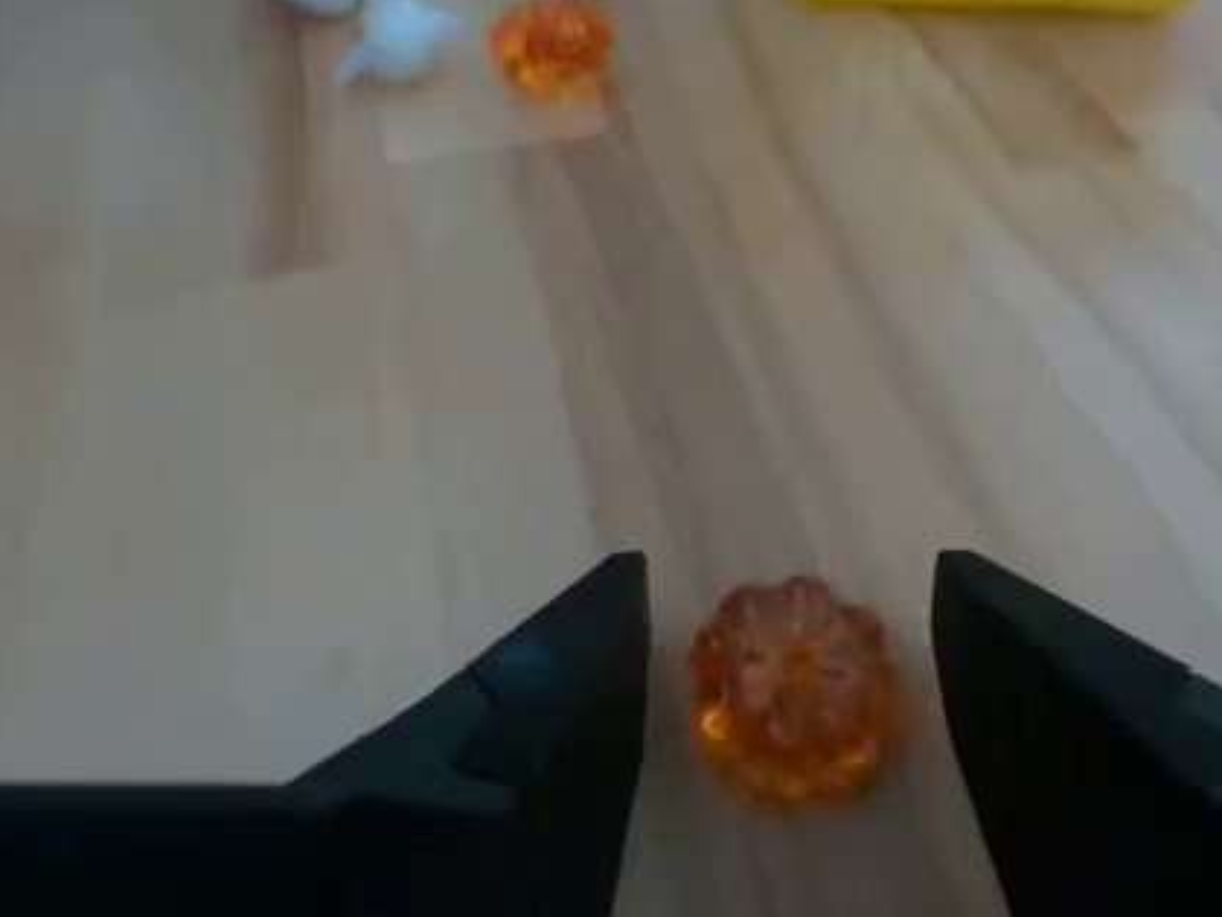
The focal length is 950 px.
<question>For the orange pumpkin trinket at (789, 656), is its width over 5 cm?
a) No b) Yes</question>
<answer>a</answer>
